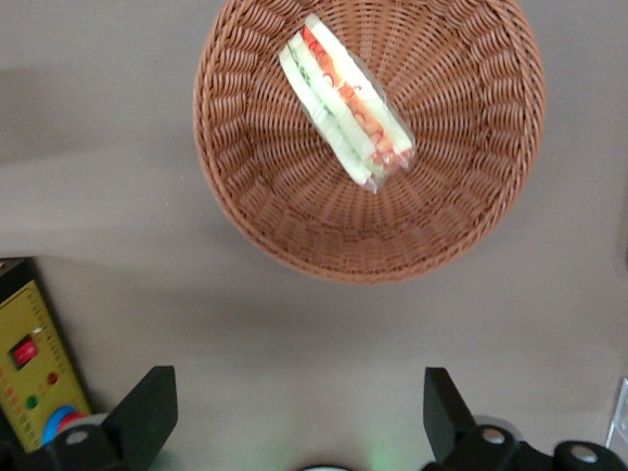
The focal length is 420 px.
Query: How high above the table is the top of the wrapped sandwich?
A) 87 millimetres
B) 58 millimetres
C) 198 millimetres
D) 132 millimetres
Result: D
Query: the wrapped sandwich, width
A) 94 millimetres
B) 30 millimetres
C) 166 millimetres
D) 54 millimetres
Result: D
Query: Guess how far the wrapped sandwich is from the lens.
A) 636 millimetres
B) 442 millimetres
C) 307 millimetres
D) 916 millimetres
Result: C
